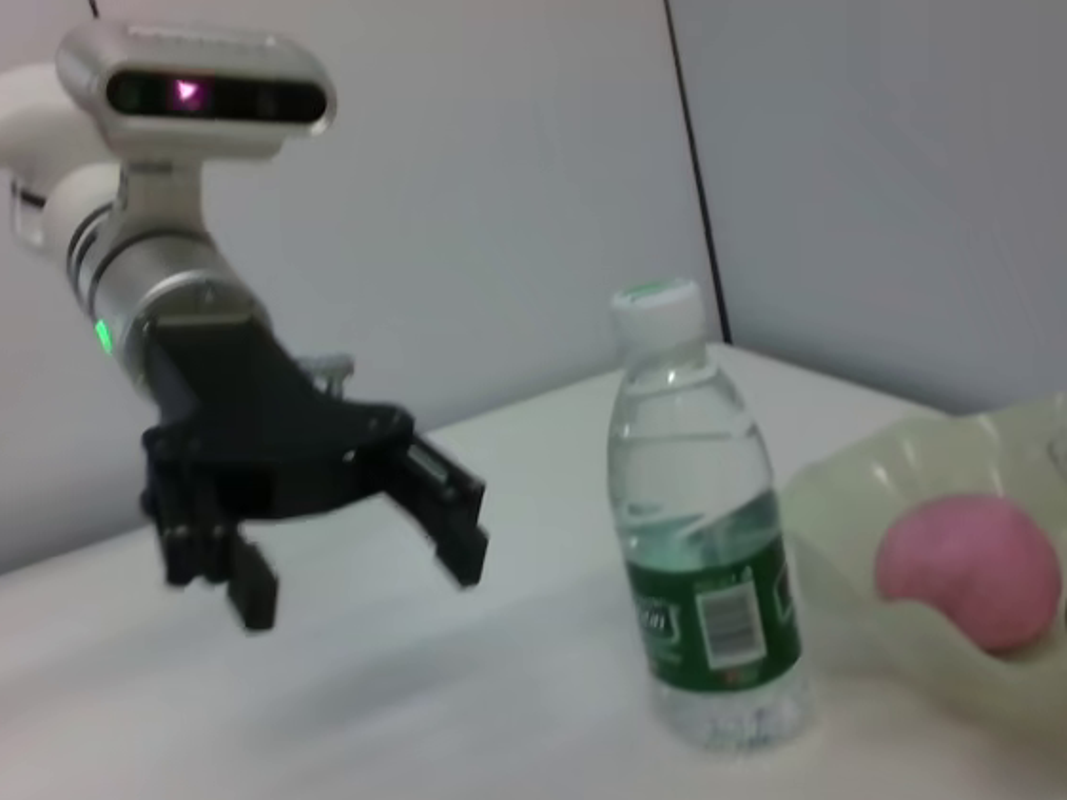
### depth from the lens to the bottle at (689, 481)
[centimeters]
approximately 40.0 centimeters

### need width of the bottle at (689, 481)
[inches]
approximately 2.2 inches

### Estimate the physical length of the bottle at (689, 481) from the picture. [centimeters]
approximately 17.7 centimeters

